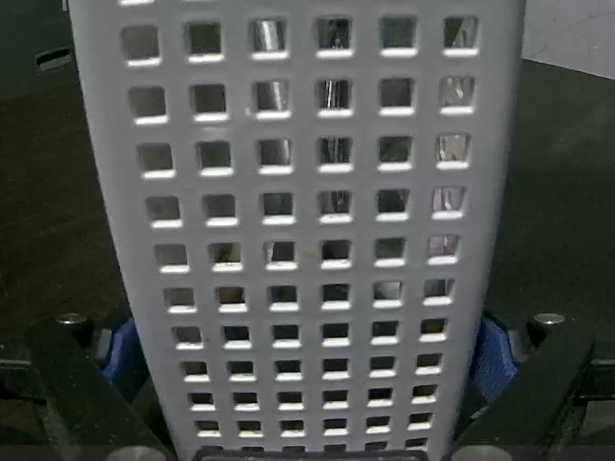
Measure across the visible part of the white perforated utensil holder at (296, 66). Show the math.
True size: about 5.6 cm
Edge pixels: (79, 68), (518, 65)
Size in the image = sqrt((518 - 79)^2 + (68 - 65)^2) = 439 px
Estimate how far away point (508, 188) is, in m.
0.27
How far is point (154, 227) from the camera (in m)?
0.08
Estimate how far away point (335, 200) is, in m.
0.08
